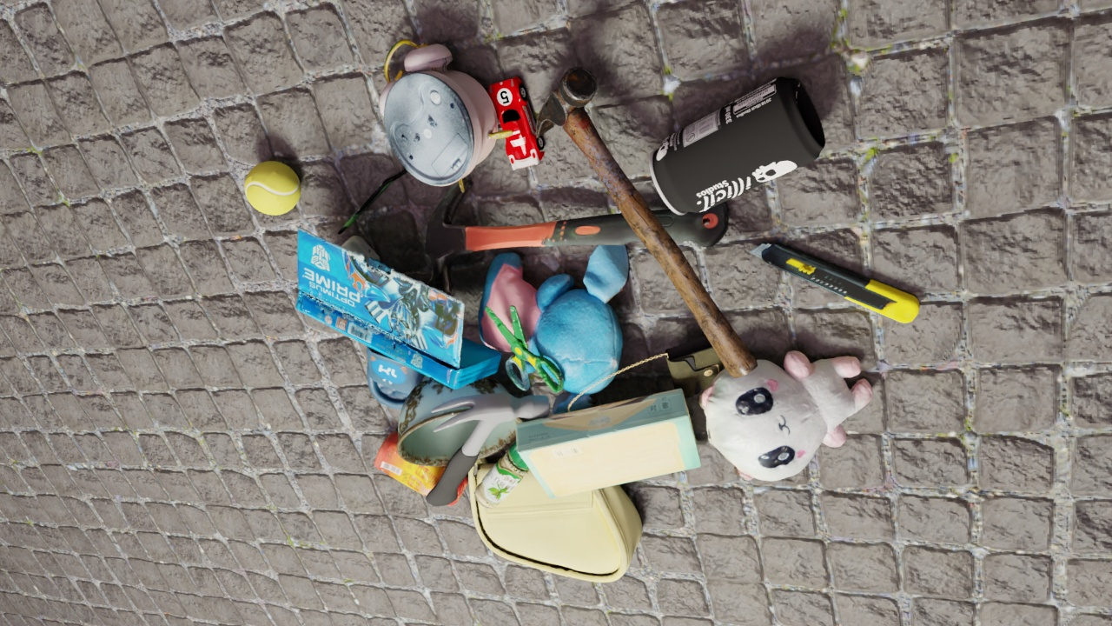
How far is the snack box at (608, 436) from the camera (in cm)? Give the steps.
Endpoints: (524, 462), (692, 426)
Real span ≈ 20.1 cm
Span in the image = √((692 - 524)² + (462 - 426)²) = 172 px
Focal length ≈ 800 px
Distance = focal length × real span / span in the image = 800 × 20.1 / 172 = 93.5 cm
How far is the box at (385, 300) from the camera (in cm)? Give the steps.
Endpoints: (297, 265), (498, 367)
Real span ≈ 25.9 cm
Span in the image = √((498 - 297)² + (367 - 265)²) = 225 px
Distance = focal length × real span / span in the image = 800 × 25.9 / 225 = 92.1 cm
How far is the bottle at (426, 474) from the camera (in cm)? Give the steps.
Endpoints: (379, 447), (459, 497)
Real span ≈ 13.7 cm
Span in the image = √((459 - 379)² + (497 - 447)²) = 94 px
Distance = focal length × real span / span in the image = 800 × 13.7 / 94 = 116.6 cm
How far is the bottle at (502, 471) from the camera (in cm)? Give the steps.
Endpoints: (521, 458), (481, 501)
Real span ≈ 7.6 cm
Span in the image = √((521 - 481)² + (501 - 458)²) = 59 px
Distance = focal length × real span / span in the image = 800 × 7.6 / 59 = 103.1 cm
